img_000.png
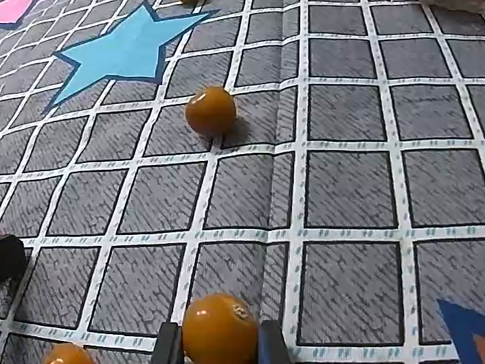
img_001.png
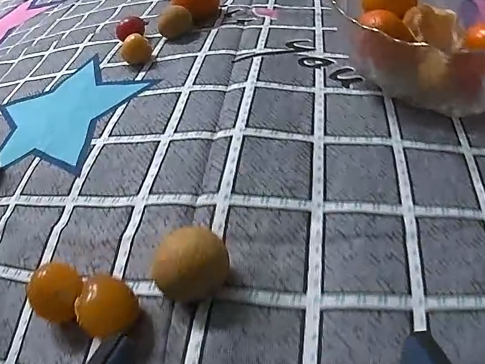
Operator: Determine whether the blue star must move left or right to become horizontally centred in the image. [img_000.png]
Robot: Right.
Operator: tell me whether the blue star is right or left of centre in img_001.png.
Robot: Left.
